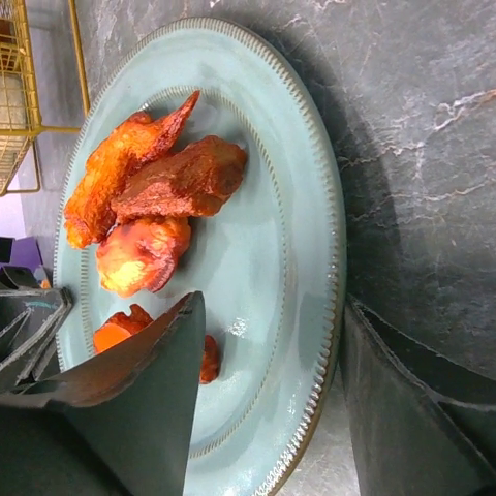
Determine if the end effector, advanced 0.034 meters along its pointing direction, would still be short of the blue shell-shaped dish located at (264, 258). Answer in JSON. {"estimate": false}
